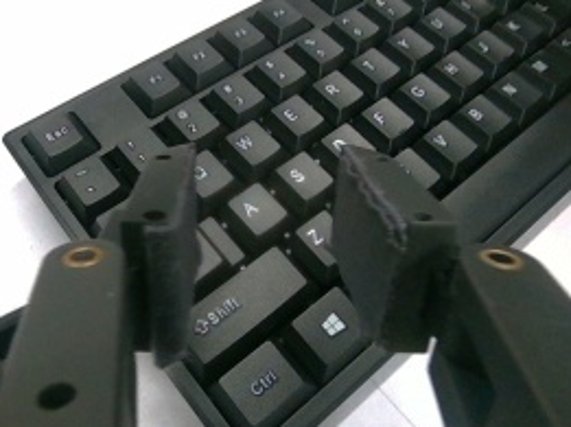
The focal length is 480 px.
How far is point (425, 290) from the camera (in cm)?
8.3
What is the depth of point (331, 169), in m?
0.15
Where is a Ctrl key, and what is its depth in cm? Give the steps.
Location: (261, 390)
Edges: (228, 421), (290, 365)
Apparent span = sqrt((290 - 228)^2 + (421 - 365)^2) = 84 px
Physical span: about 2.0 cm
Distance = focal length * physical span / apparent span = 480 * 2.0 / 84 = 11.4 cm
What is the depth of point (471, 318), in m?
0.07
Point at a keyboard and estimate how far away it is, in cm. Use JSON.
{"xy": [486, 71], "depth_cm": 17.2}
